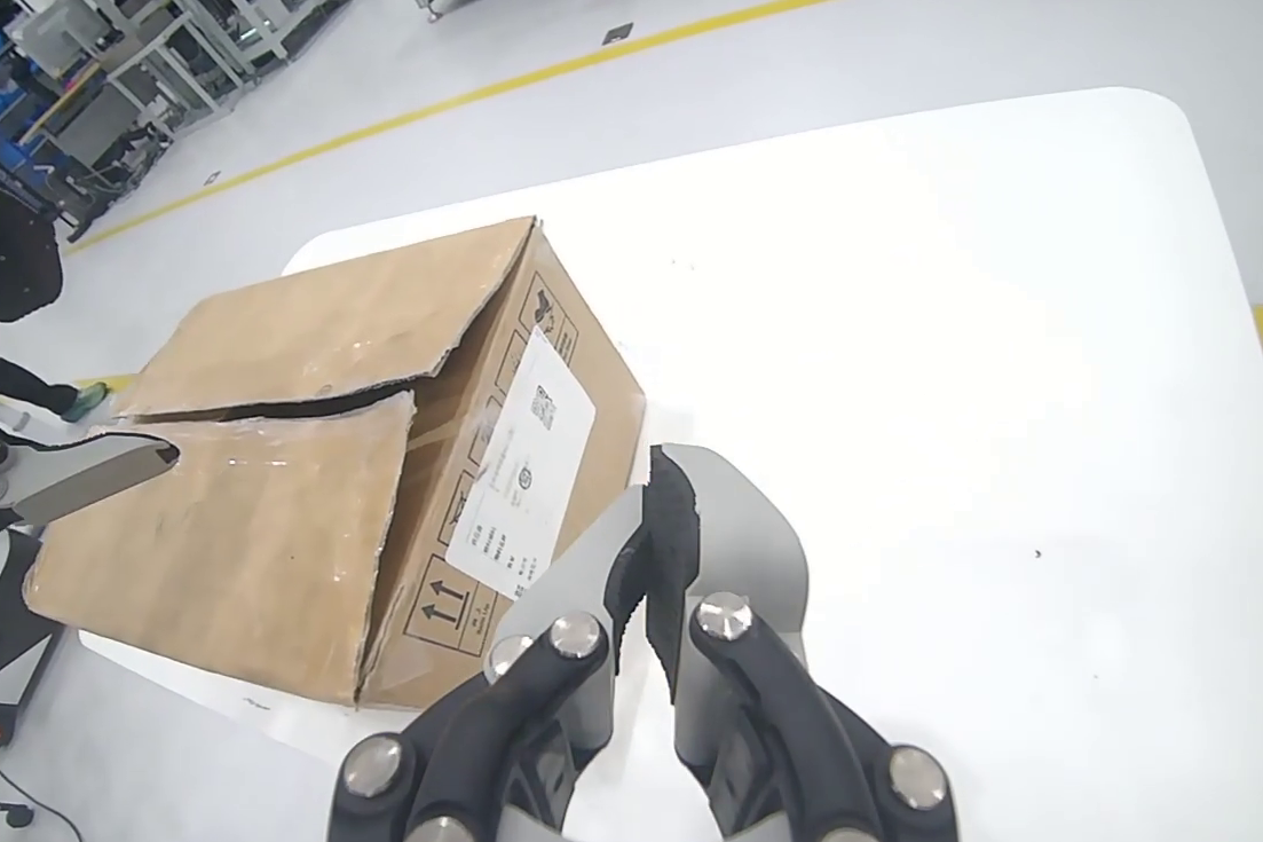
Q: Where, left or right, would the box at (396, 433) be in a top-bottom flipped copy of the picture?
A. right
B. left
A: B. left
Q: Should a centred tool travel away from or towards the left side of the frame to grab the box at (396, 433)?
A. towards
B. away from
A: A. towards
